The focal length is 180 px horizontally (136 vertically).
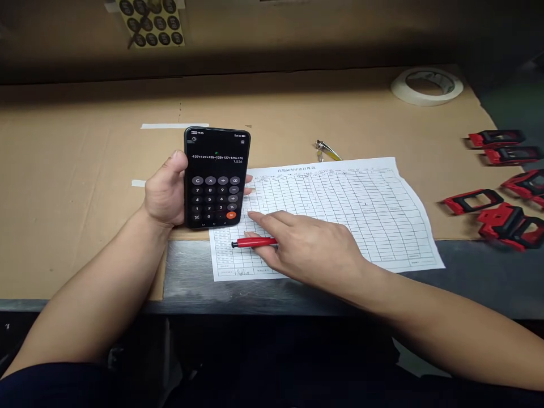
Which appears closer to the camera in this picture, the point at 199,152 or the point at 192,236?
the point at 199,152

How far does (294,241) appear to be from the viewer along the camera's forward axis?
0.190 meters

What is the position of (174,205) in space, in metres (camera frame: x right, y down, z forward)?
(-0.105, 0.002, 0.176)

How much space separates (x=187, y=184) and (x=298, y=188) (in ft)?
0.552

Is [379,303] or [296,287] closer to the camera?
[379,303]

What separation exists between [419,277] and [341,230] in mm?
181

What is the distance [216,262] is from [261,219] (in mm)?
108

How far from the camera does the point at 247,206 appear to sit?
277mm

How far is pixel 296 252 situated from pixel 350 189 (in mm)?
172

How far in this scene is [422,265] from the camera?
30.0 centimetres

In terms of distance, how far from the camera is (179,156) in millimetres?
150

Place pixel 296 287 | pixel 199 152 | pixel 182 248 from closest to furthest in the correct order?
pixel 199 152
pixel 182 248
pixel 296 287

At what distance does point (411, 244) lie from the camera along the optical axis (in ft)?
0.986

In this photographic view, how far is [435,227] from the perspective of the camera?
340 mm

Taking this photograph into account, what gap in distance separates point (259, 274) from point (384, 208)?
213mm

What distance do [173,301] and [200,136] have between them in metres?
0.281

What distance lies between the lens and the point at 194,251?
240mm

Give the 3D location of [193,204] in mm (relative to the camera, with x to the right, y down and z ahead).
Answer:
(-97, 1, 209)

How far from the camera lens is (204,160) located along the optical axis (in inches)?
7.64

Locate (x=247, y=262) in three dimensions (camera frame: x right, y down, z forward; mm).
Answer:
(-35, 109, 253)

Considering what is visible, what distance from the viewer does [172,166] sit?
0.494ft

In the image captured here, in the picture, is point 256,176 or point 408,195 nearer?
point 256,176

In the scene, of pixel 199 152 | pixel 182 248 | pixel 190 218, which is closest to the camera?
pixel 199 152
